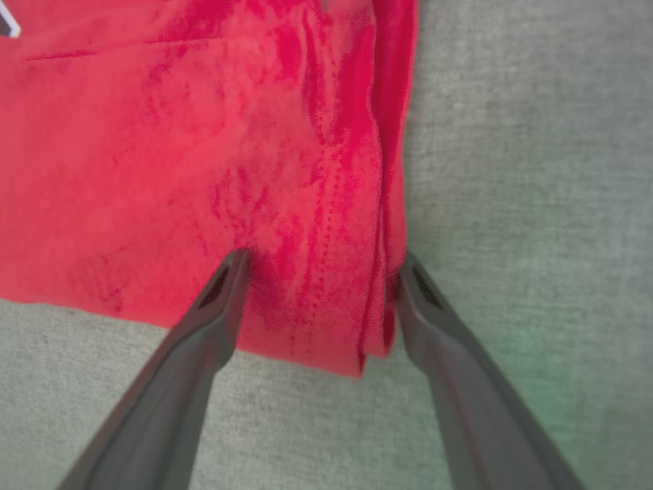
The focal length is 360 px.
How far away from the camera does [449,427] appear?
7.1cm

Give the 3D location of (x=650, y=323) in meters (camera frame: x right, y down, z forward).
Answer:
(0.077, 0.019, 0.086)

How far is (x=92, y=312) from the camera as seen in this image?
12.4 cm

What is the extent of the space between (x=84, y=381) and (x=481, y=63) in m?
0.168

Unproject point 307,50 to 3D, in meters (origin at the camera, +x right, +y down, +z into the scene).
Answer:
(-0.005, -0.051, 0.093)

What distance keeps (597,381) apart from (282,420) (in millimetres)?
87

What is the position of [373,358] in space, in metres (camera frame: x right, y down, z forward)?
(0.013, 0.032, 0.103)

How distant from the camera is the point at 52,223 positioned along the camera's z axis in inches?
4.81

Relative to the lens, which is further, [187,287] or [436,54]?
[187,287]

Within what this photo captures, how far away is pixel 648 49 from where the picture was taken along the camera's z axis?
81 millimetres

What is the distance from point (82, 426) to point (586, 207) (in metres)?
0.185

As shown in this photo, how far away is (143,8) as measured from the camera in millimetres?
105

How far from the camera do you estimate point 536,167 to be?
88mm

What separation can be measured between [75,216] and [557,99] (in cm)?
14.8

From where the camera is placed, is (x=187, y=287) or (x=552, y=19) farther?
(x=187, y=287)

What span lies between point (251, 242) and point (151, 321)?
0.047 metres

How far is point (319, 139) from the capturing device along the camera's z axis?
3.77 inches

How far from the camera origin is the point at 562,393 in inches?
3.62

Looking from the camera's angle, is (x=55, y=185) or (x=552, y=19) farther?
(x=55, y=185)

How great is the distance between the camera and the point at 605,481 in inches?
3.63
